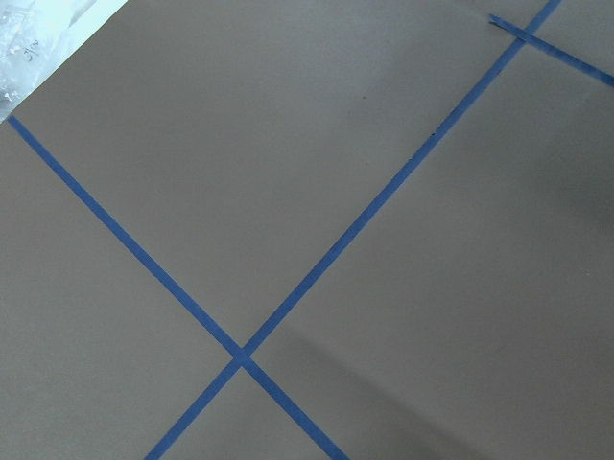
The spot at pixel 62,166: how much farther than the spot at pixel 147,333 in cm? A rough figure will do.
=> The additional distance from the camera to the spot at pixel 62,166, beyond the spot at pixel 147,333, is 7cm.
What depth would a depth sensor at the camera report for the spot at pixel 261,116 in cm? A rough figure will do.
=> The spot at pixel 261,116 has a depth from the camera of 45cm.
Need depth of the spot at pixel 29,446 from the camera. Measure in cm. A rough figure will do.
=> Along the camera's viewing axis, the spot at pixel 29,446 is 39cm out.
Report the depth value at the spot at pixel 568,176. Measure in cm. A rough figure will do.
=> The spot at pixel 568,176 lies at roughly 38cm from the camera.
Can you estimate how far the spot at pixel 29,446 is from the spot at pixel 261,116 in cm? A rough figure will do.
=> A straight line from the spot at pixel 261,116 to the spot at pixel 29,446 would be 37cm long.
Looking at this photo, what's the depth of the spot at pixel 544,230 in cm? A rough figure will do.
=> The range from the camera to the spot at pixel 544,230 is 37cm.
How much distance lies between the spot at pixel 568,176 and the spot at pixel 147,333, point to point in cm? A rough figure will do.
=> The estimated distance from the spot at pixel 147,333 to the spot at pixel 568,176 is 39cm.
